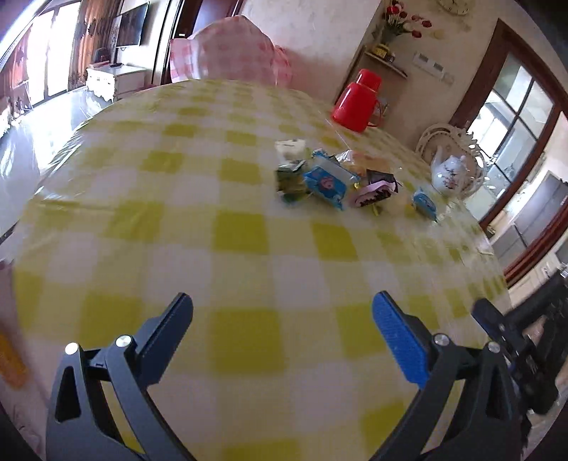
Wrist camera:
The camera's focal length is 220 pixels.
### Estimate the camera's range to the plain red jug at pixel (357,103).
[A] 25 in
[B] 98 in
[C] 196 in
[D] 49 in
[A] 25 in

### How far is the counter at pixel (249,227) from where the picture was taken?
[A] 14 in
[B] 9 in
[B] 9 in

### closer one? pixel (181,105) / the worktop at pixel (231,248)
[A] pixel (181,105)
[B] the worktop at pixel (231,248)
[B] the worktop at pixel (231,248)

